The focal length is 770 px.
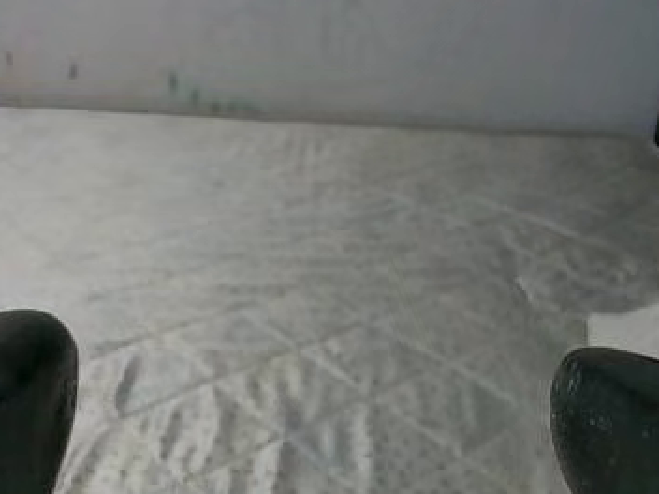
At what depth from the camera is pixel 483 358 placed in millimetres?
717

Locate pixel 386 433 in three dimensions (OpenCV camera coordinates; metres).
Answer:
(0.046, 0.152, 0.609)

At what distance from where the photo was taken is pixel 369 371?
683 millimetres

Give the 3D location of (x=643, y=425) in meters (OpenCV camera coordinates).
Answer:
(0.033, 0.019, 0.081)

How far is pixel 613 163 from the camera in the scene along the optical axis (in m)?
1.170

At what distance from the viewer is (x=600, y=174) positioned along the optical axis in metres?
1.133

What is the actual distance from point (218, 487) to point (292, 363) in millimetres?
170

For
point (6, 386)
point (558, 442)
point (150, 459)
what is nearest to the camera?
point (6, 386)

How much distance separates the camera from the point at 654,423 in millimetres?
79

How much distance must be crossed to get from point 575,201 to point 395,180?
243 mm

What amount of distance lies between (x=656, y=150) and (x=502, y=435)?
2.529 ft

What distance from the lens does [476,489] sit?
562 millimetres

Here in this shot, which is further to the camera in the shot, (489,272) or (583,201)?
(583,201)

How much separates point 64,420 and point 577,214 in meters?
0.988

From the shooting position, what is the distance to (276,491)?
539 mm

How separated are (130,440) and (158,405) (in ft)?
0.154

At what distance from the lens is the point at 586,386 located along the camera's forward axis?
0.305 feet

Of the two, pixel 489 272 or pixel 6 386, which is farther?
pixel 489 272

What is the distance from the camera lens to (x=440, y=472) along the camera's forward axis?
574mm

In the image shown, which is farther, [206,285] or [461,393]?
[206,285]

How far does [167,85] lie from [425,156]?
462 millimetres

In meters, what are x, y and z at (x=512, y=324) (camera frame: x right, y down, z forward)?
(0.184, 0.080, 0.774)

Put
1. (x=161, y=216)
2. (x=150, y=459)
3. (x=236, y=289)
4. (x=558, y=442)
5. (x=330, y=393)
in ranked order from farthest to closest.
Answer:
1. (x=161, y=216)
2. (x=236, y=289)
3. (x=330, y=393)
4. (x=150, y=459)
5. (x=558, y=442)
